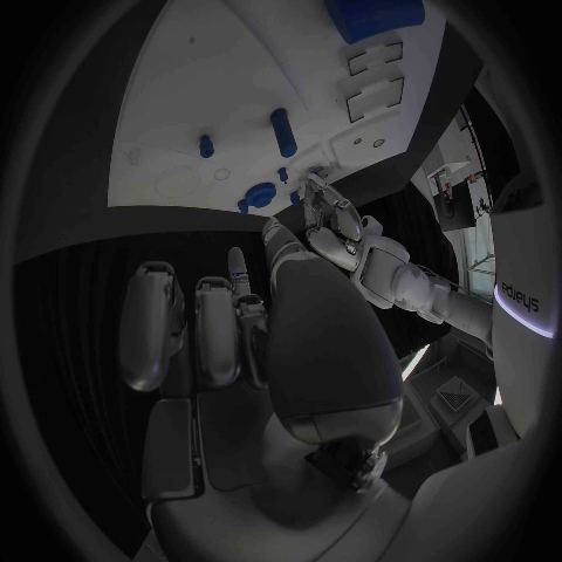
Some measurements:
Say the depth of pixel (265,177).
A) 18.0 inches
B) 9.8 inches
B) 9.8 inches
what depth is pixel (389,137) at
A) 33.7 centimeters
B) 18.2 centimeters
B) 18.2 centimeters
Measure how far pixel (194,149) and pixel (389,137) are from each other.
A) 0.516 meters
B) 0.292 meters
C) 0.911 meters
B) 0.292 meters
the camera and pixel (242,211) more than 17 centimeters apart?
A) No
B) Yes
B) Yes
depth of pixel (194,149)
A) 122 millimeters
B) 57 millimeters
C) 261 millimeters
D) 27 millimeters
A) 122 millimeters
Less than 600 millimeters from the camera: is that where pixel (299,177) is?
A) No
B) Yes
B) Yes
